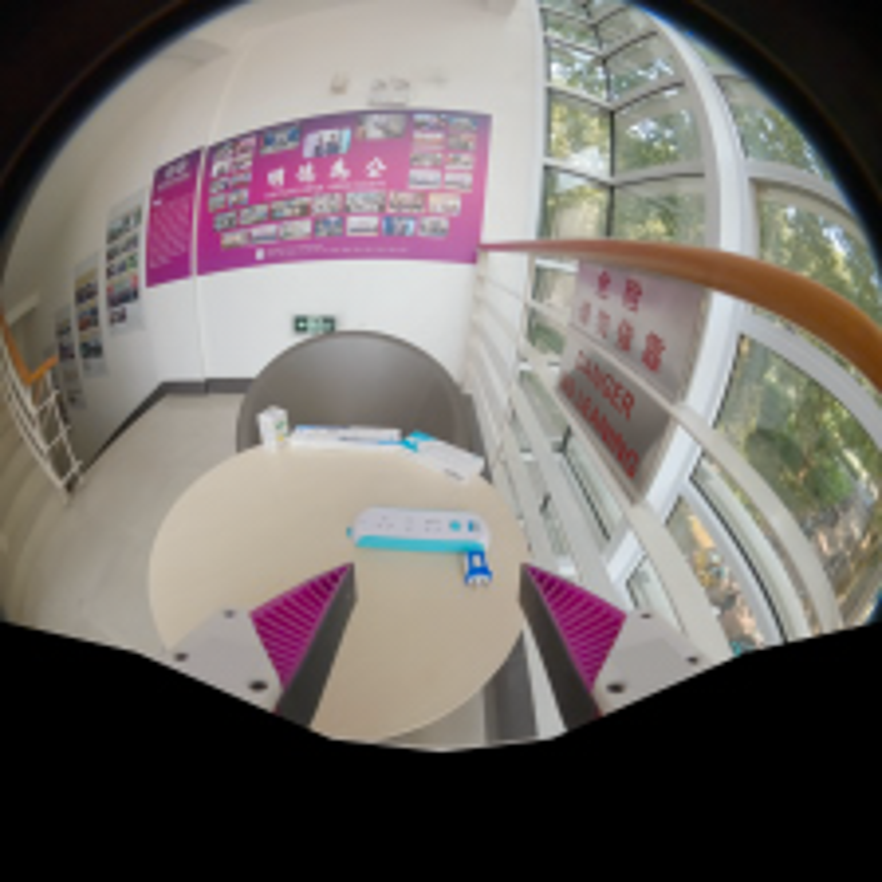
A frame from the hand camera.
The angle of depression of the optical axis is 32 degrees.
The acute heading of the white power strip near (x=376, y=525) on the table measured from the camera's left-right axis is 1 degree.
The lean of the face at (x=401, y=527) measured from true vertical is 87 degrees.
